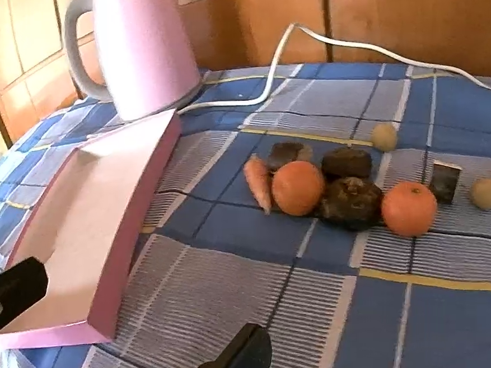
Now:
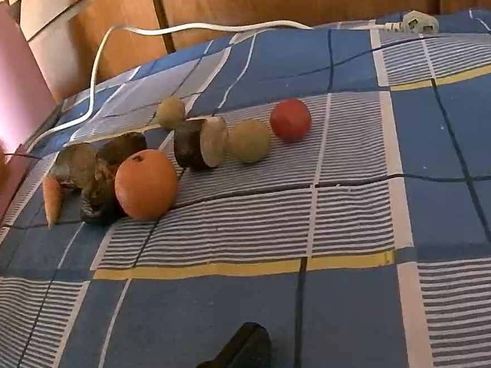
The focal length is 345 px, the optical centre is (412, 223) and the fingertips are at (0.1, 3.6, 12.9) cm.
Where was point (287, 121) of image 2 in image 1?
out of view
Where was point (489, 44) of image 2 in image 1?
out of view
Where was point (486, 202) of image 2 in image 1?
out of view
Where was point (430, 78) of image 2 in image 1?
out of view
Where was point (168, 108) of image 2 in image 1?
[386, 133]
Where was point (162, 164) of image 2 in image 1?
[431, 199]
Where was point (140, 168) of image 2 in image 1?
[418, 199]
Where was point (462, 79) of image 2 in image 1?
out of view
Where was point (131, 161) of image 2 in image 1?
[408, 191]
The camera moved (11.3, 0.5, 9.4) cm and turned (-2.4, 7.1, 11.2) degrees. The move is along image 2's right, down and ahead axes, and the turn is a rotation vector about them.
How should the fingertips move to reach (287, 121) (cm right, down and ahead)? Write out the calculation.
In image 1: out of view, so can't triangulate
Depth by eye: about 18.6 cm
Right of the camera: about -7.3 cm
Down from the camera: about -6.0 cm
From the fingertips = (right, down, depth) - fingertips = (-7.3, -6.0, 18.6) - (0.1, 3.6, 12.9) = (-7.4, -9.6, 5.7) cm
Is that point where the fingertips would close? no
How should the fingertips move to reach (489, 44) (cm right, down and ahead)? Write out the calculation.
In image 1: out of view, so can't triangulate
Depth by eye: about 24.0 cm
Right of the camera: about 6.0 cm
Down from the camera: about -14.1 cm
From the fingertips = (right, down, depth) - fingertips = (6.0, -14.1, 24.0) - (0.1, 3.6, 12.9) = (5.9, -17.7, 11.1) cm
Is that point where the fingertips would close? no
